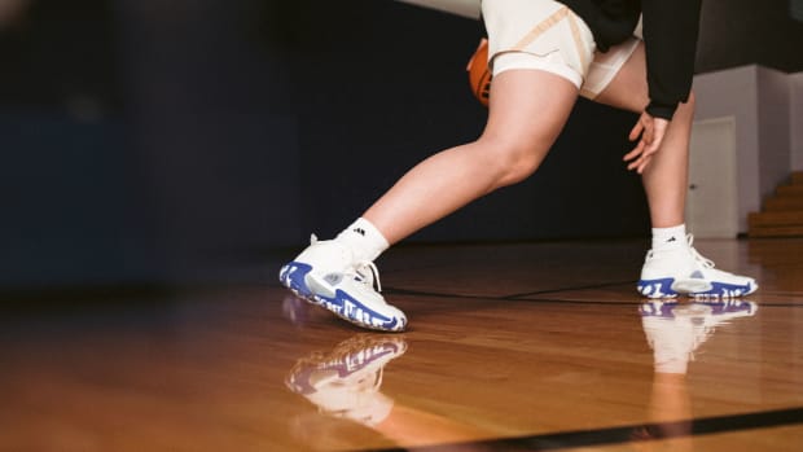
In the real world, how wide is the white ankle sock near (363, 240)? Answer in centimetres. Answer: 8.5cm
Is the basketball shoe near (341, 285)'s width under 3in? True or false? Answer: false
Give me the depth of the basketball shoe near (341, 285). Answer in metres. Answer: 2.057m
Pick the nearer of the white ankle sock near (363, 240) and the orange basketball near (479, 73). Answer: the white ankle sock
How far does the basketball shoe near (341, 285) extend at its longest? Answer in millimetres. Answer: 284mm
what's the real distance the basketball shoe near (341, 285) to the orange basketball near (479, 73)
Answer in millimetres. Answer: 857mm
